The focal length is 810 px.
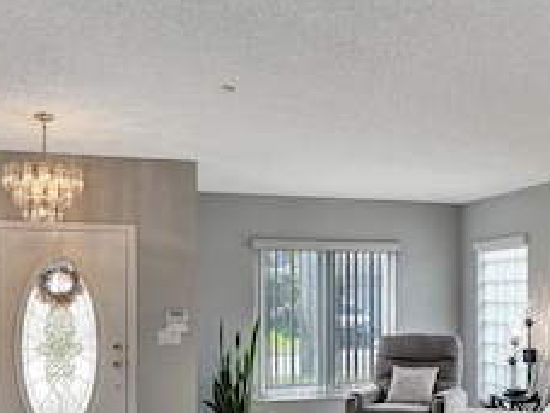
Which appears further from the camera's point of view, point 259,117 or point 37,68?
point 259,117

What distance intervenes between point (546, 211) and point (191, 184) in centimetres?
303

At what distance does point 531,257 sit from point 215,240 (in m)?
3.07

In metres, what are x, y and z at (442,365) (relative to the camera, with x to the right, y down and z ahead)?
(1.59, 1.51, 7.43)

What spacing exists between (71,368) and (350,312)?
9.58 feet

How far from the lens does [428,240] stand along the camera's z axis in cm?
858

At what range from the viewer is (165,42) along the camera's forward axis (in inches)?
142

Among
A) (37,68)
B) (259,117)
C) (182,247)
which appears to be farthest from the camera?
(182,247)

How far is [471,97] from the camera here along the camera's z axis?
13.9 ft

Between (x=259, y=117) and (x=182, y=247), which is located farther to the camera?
(x=182, y=247)

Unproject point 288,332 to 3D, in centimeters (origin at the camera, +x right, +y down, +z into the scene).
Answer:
(15, 127, 820)

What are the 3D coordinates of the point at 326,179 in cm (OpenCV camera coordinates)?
(49, -22, 729)

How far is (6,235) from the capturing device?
6.66m

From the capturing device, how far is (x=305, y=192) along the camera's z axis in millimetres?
8064

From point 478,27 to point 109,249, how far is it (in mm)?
4282

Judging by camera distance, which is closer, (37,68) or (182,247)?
(37,68)

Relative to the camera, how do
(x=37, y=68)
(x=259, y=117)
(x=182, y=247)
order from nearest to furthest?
(x=37, y=68), (x=259, y=117), (x=182, y=247)

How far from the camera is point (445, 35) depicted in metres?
3.28

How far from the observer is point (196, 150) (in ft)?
20.4

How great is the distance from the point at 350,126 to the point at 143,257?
8.11ft

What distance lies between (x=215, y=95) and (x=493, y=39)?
5.53ft

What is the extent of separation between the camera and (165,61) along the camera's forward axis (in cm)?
391

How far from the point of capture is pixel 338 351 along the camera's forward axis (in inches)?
326
